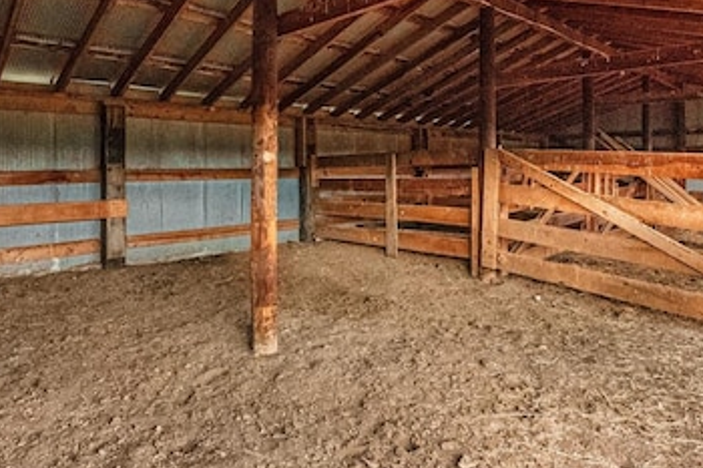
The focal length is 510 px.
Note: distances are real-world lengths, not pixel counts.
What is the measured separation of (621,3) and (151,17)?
4408 millimetres

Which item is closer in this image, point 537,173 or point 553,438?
point 553,438

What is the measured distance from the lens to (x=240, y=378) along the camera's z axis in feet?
9.50

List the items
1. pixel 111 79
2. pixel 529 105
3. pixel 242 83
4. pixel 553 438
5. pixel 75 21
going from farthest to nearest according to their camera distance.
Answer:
pixel 529 105
pixel 242 83
pixel 111 79
pixel 75 21
pixel 553 438

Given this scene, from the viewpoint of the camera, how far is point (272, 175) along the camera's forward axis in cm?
336

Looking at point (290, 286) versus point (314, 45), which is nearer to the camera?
point (290, 286)

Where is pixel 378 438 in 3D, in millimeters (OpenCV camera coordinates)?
(106, 952, 2403)

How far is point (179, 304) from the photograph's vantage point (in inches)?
162

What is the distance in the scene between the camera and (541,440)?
2429 mm

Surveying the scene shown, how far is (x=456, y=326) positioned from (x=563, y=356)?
0.76 metres

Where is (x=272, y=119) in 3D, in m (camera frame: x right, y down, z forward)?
(-0.55, -0.77, 3.33)

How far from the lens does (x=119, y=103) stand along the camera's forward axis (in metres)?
5.53

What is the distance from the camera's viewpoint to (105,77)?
18.1 feet

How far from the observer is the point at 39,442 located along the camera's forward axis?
84.5 inches

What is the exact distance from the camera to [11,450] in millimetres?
2073

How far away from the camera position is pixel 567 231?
462 cm

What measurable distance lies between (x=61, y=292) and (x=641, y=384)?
4391 mm

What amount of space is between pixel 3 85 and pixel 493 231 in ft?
17.1

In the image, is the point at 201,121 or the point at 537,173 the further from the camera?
the point at 201,121

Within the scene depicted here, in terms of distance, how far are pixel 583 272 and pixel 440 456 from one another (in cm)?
288

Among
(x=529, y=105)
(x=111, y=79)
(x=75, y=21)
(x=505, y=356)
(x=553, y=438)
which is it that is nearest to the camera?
(x=553, y=438)

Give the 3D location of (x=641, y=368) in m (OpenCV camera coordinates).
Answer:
(1.67, 0.78, 3.18)

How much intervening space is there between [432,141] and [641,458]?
29.0 ft
